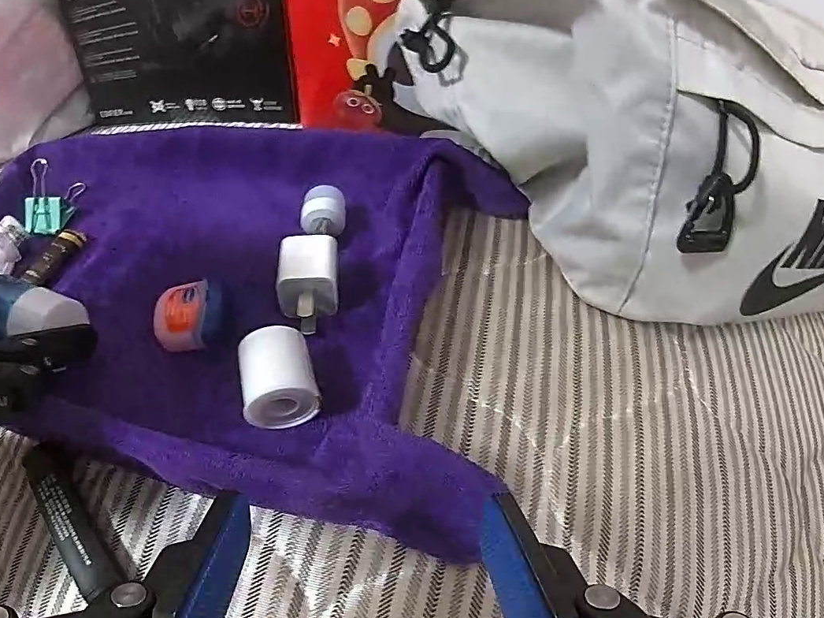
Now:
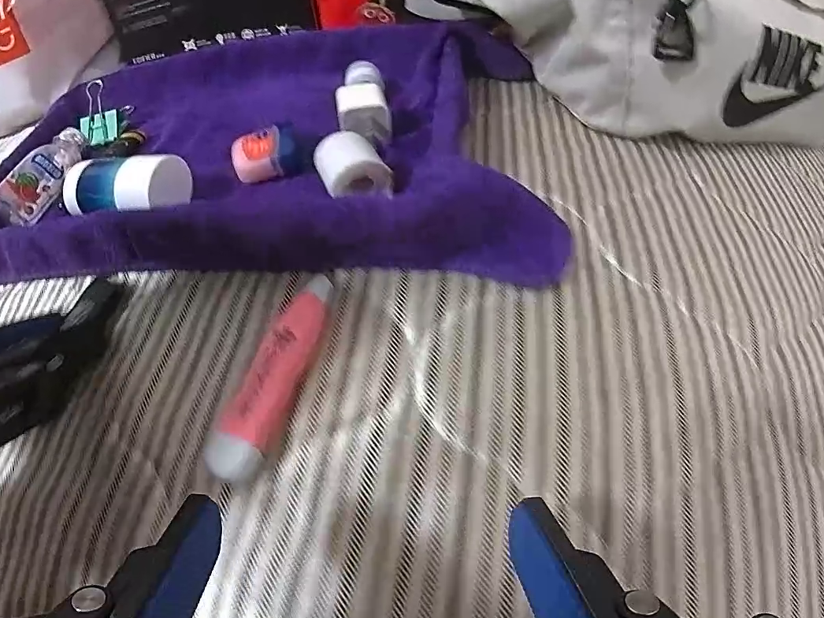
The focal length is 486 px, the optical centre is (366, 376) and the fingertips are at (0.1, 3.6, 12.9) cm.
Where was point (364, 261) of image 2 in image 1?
[275, 506]
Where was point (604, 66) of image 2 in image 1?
[612, 244]
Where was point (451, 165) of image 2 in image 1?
[384, 437]
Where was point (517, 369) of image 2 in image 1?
out of view
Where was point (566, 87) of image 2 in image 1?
[561, 252]
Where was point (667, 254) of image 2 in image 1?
[628, 501]
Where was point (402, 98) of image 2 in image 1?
[366, 243]
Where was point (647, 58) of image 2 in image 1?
[668, 246]
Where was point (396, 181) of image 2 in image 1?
[324, 402]
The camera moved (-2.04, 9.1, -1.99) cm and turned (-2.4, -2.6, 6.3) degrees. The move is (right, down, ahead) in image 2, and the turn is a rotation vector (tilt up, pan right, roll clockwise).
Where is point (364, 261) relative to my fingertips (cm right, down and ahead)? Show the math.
Same point in image 1: (275, 506)
Lens distortion: small
Without the rotation = (275, 506) rotated by (2.4, 2.6, -6.3) degrees = (312, 491)
Parallax in y = 491 - 261 = 230 px
Pixels from centre = 491 - 376 = 115 px
Depth = (focal length × move down - pixels from centre × move ahead) / parallax = (486 × 9.1 - 115 × (-1.99)) / 230 = (4422.6 - (-228.85)) / 230 = 4651.45 / 230 = 20.2 cm
Right of the camera = (x - centre x) × depth / focal length = (364 - 366) × 20.2 / 486 = -0.1 cm
Down from the camera = (y - centre y) × depth / focal length = (261 - 376) × 20.2 / 486 = -4.8 cm
Offset = (right, down, depth) - fingertips = (-0.1, -4.8, 20.2) - (0.1, 3.6, 12.9) = (-0.2, -8.4, 7.3) cm
Would closing now pinch that exact spot? no
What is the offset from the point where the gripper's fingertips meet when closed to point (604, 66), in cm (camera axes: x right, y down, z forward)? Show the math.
Same point in image 1: (612, 244)
Lens distortion: too large to triangulate
Depth ≈ 20.1 cm
Right of the camera ≈ 13.0 cm
Down from the camera ≈ -16.9 cm
Offset = (right, down, depth) - fingertips = (13.0, -16.9, 20.1) - (0.1, 3.6, 12.9) = (12.9, -20.5, 7.2) cm
Would closing now pinch that exact spot? no
